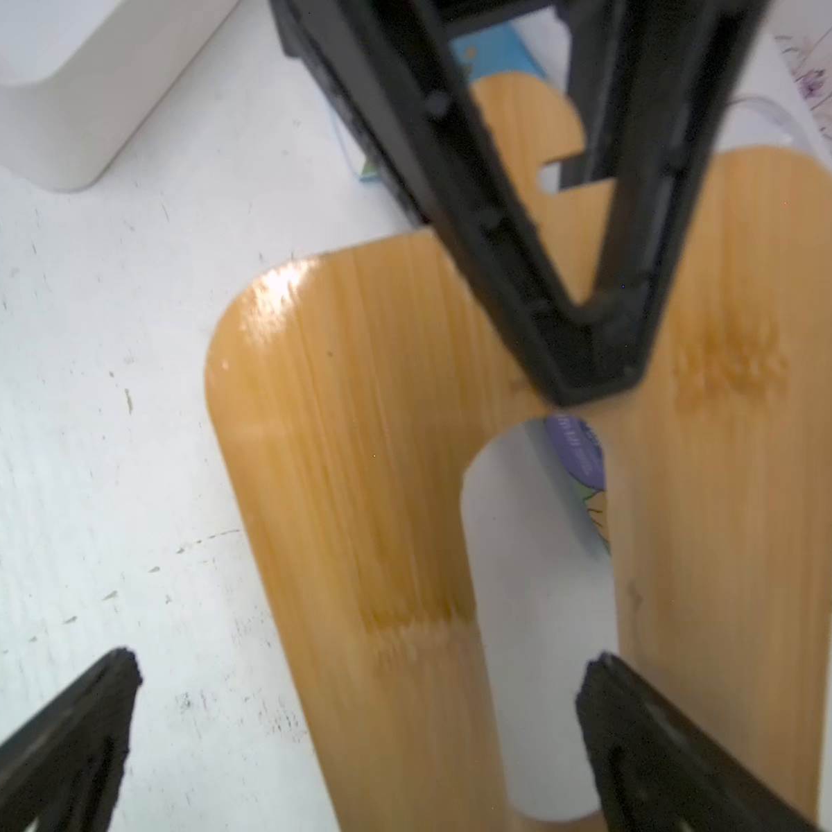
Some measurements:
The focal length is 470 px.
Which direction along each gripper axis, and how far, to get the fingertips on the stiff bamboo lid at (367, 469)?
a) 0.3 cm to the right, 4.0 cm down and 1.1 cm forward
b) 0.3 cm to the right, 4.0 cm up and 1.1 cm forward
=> b
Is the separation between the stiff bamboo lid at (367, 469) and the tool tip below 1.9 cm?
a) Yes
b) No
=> b
